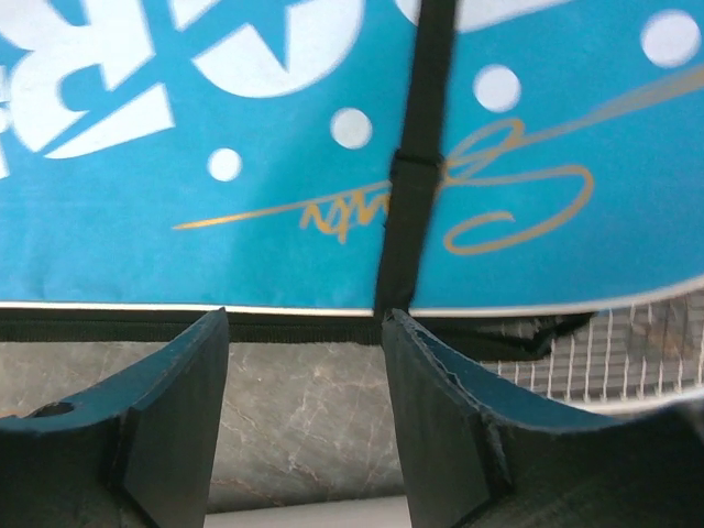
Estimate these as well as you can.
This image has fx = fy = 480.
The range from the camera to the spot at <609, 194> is 21.9 cm.
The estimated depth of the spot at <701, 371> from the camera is 27.1 cm.
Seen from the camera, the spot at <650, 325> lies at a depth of 26.6 cm.
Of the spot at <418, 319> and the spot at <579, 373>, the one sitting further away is the spot at <579, 373>.
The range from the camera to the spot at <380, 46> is 21.8 cm.
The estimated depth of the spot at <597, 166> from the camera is 21.9 cm.
